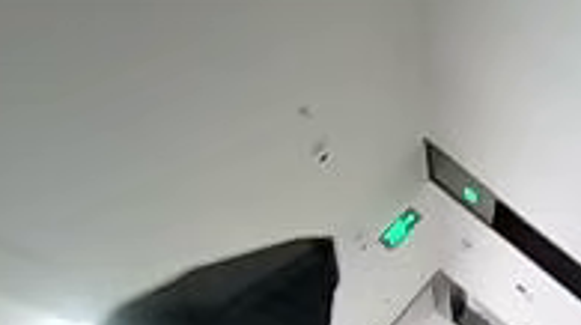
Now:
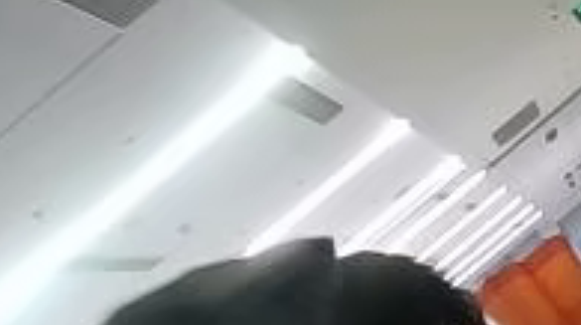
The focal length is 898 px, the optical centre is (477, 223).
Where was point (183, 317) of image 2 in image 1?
on the gripper
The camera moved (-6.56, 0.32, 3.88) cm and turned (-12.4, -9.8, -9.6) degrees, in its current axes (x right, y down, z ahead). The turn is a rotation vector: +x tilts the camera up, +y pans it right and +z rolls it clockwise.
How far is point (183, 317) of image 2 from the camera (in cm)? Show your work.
Same point in image 1: it moves with the camera, so can't triangulate
Estimated depth ≈ 7.2 cm
